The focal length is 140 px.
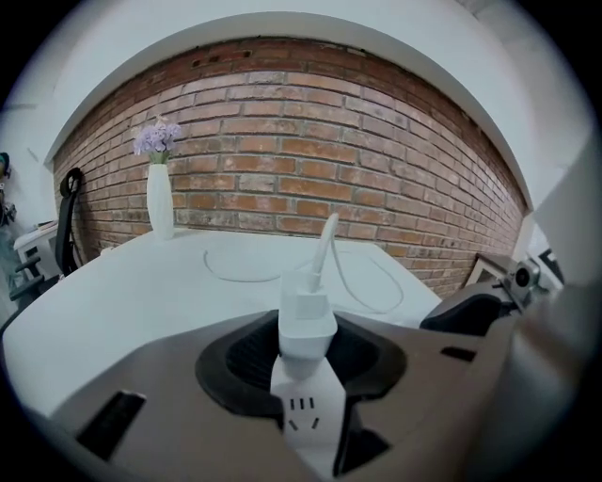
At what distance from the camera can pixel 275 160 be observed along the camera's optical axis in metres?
0.39

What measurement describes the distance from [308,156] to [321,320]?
430mm

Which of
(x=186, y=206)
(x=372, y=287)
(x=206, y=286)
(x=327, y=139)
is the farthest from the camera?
(x=186, y=206)

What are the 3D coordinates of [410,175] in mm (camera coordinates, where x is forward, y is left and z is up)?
(417, -400, 239)

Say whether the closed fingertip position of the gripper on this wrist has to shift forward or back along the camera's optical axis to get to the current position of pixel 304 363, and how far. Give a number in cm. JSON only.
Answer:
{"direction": "back", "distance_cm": 2.2}

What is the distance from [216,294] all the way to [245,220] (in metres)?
0.30

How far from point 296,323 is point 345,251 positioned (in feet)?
1.10

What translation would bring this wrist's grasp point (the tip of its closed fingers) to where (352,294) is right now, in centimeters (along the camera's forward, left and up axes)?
(11.6, -7.9, -3.7)

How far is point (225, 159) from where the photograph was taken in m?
0.37

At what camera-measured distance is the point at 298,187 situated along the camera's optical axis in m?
0.42

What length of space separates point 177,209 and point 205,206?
0.13 metres

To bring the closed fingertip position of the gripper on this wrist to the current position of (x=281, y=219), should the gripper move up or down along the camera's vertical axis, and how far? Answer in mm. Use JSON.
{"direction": "up", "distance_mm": 121}

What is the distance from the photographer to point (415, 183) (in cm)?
42.7

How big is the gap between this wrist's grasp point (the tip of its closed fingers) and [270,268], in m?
0.18

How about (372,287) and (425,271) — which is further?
(425,271)

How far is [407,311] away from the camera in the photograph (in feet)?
0.61

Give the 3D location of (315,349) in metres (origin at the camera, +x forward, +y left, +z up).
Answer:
(0.080, -0.010, -0.072)

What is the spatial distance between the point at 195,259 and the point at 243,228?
0.680ft

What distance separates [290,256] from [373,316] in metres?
0.21

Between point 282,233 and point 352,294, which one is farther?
point 282,233

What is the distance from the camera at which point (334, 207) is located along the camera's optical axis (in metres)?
0.45

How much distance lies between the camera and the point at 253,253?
12.89 inches

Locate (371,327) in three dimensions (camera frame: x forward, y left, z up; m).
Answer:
(0.067, -0.039, -0.048)

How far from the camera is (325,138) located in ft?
1.22

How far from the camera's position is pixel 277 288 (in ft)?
0.74

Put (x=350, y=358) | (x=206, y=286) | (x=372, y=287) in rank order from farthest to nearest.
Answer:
(x=372, y=287)
(x=206, y=286)
(x=350, y=358)

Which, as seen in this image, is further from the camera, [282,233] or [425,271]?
[425,271]
